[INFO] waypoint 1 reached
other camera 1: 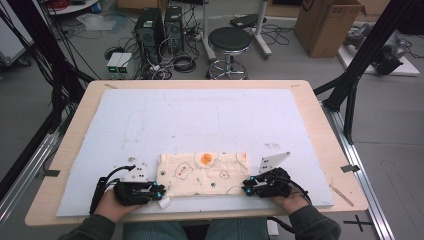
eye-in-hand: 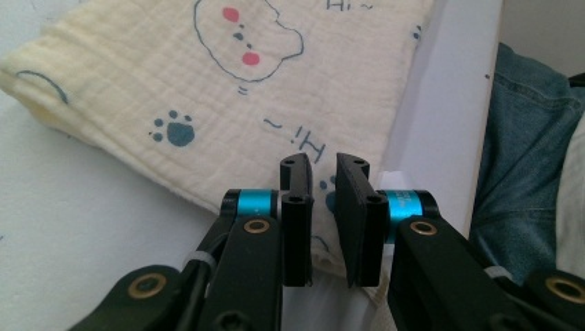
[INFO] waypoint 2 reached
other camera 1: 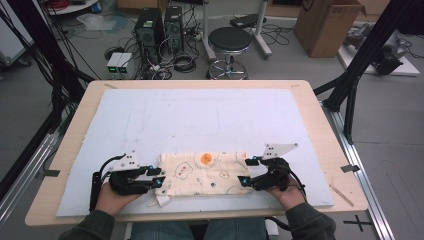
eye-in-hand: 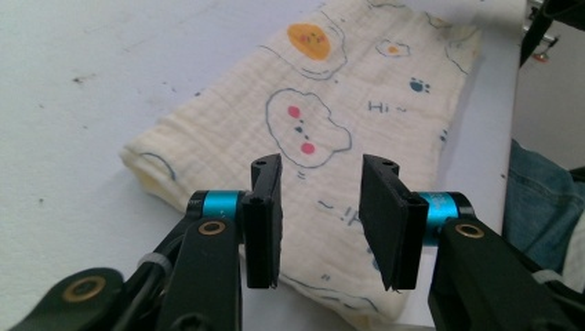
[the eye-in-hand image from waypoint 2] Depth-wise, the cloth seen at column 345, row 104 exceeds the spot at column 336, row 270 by 71 mm.
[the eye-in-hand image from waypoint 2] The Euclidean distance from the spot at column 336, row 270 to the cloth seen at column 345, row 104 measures 117 mm.
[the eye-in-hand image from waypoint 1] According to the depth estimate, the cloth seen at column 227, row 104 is 131 mm from the camera.
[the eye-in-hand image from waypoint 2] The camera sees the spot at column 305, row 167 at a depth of 172 mm.
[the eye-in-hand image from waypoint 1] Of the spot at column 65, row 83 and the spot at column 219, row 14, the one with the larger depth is the spot at column 219, row 14.
